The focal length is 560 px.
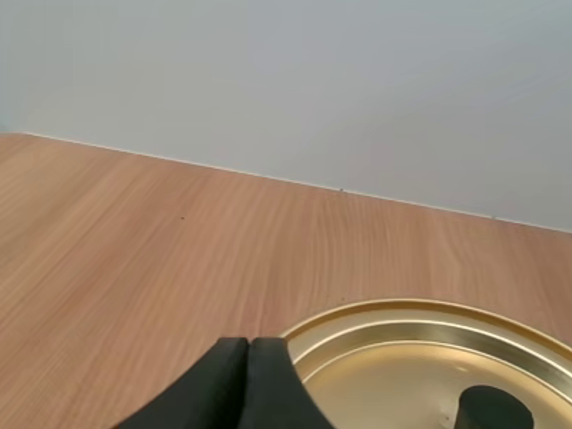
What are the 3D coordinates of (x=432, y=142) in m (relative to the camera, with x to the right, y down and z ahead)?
(0.123, -0.061, 0.463)

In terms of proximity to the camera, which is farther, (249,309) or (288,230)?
(288,230)

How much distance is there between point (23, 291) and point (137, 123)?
0.21 meters

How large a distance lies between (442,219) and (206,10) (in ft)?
0.85

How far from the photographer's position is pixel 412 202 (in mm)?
494

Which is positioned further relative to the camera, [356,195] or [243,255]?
[356,195]

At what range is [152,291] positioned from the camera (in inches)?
13.80

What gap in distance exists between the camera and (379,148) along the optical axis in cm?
47.4

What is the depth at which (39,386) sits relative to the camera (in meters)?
0.28

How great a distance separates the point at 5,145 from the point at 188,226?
8.00 inches

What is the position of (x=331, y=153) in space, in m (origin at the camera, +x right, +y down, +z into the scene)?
(0.039, -0.053, 0.484)

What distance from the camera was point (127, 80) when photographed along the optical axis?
483 mm

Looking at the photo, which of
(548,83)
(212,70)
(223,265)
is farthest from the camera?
(212,70)

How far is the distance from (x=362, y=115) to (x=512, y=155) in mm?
130

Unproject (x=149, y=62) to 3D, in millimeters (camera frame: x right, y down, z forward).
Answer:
(-114, -127, 471)

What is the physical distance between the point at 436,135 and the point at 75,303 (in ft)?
1.00

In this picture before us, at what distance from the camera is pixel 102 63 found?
478 mm

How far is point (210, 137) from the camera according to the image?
497mm

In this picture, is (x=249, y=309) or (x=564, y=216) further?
(x=564, y=216)

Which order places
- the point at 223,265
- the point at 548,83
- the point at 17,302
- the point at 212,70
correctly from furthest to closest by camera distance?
the point at 212,70 → the point at 548,83 → the point at 223,265 → the point at 17,302

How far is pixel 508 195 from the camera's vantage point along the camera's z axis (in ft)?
1.56

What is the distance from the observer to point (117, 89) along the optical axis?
488 millimetres

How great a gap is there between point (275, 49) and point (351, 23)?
63mm
